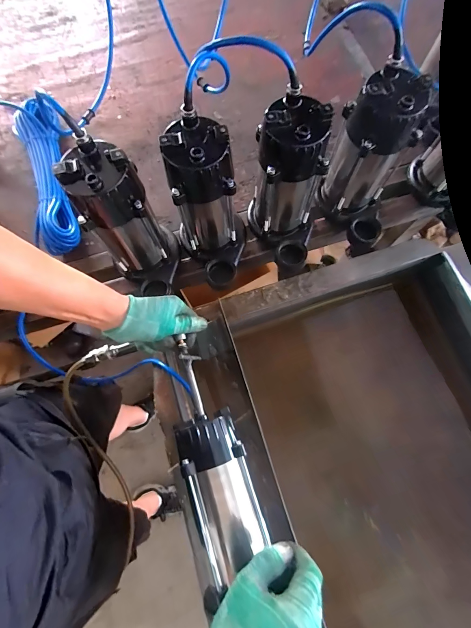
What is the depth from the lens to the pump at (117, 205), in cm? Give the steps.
Edges: (77, 139), (165, 295)
Actual size across the view ≈ 28.0 cm
Size in pixels = √((165 - 77)² + (295 - 139)²) = 179 px
Focal length ≈ 310 px
Distance from the camera = focal length · actual size / size in pixels = 310 · 28.0 / 179 = 48.5 cm
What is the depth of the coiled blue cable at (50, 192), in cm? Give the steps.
Edges: (30, 97), (64, 255)
Actual size across the view ≈ 32.7 cm
Size in pixels = √((64 - 30)² + (255 - 97)²) = 162 px
Distance from the camera = focal length · actual size / size in pixels = 310 · 32.7 / 162 = 62.6 cm
